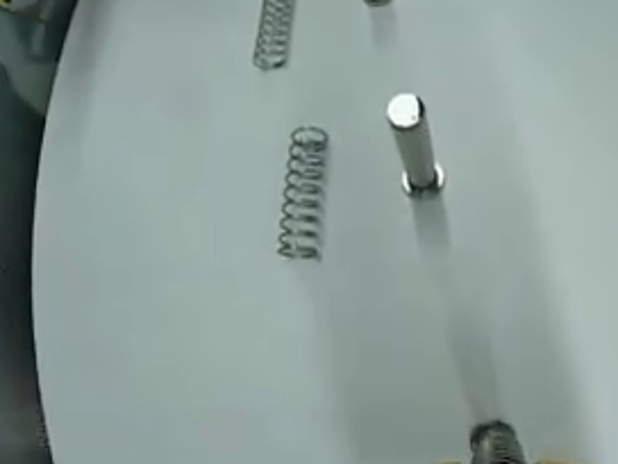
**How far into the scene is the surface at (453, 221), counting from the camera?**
Around 0.178 meters.

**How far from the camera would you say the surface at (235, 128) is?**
0.222 meters from the camera.

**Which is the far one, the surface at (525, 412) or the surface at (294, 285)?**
It would be the surface at (294, 285).

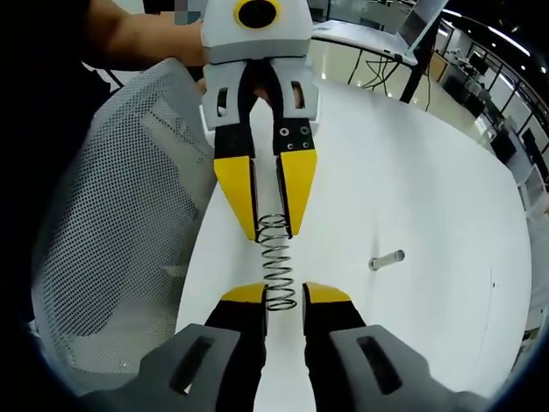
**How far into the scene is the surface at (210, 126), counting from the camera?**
Around 0.113 meters.

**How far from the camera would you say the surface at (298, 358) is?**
0.152 meters from the camera.

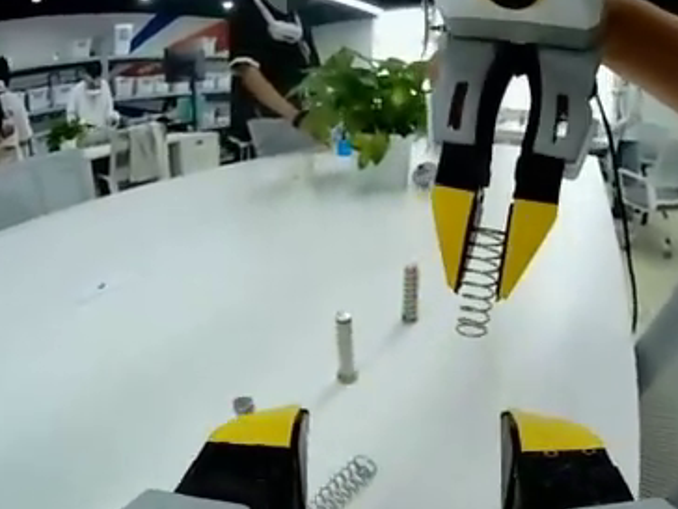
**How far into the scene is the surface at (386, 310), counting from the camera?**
Around 0.396 meters.

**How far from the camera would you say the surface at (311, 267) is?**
0.501 meters from the camera.

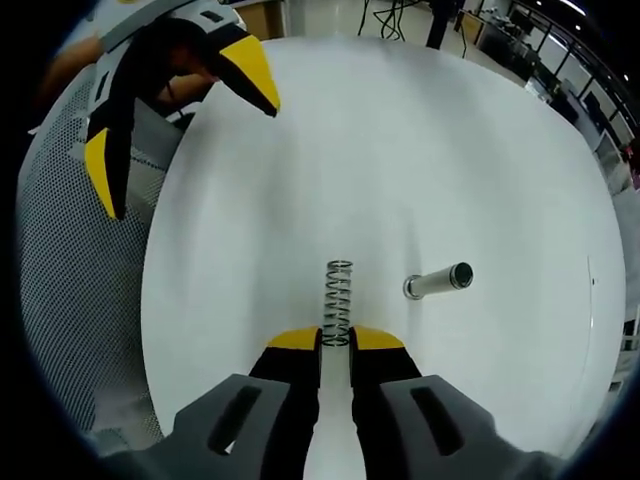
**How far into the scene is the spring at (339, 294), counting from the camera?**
Around 0.124 meters.

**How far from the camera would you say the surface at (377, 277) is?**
0.132 meters from the camera.

